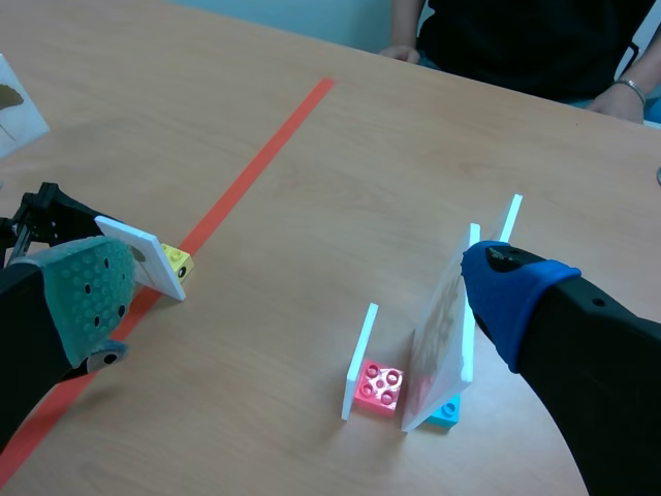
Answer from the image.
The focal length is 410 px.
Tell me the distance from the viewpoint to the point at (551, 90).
Maybe 72.6 centimetres.
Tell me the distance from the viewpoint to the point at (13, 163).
Maybe 46.6 centimetres.
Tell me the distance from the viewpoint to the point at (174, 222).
Maybe 42.1 centimetres.
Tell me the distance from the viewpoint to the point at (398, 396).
Maybe 32.6 centimetres.
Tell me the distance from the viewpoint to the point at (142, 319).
Maybe 35.6 centimetres.
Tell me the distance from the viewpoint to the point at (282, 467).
Maybe 29.2 centimetres.
